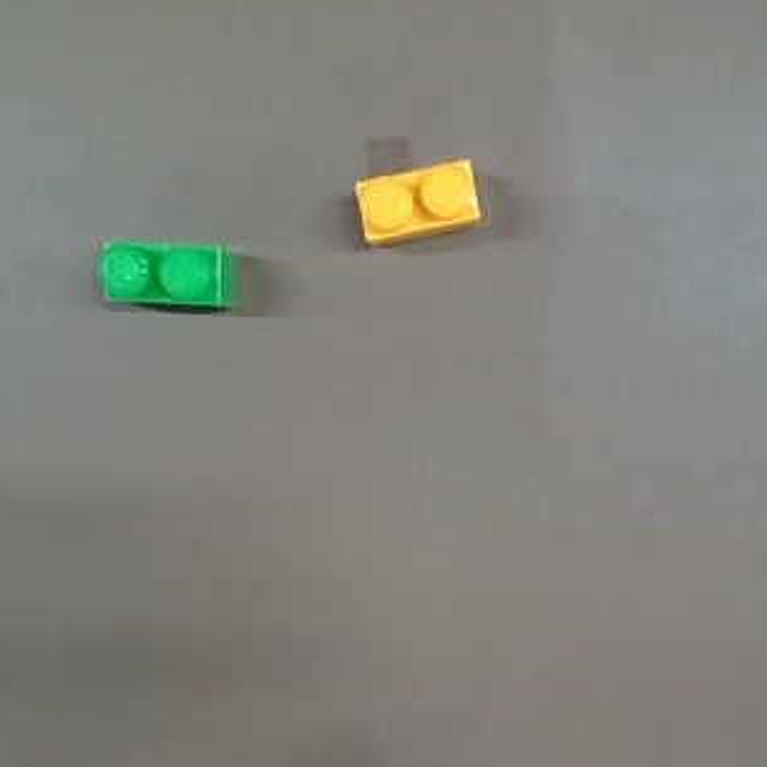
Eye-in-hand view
1. Find the true width of the green brick at pixel <144, 272>.
About 3.2 cm
2. How far away does the green brick at pixel <144, 272> sit from the point where this was shot?
About 51.3 cm
3. Need to know how long the green brick at pixel <144, 272> is before moving on.
About 7.1 cm
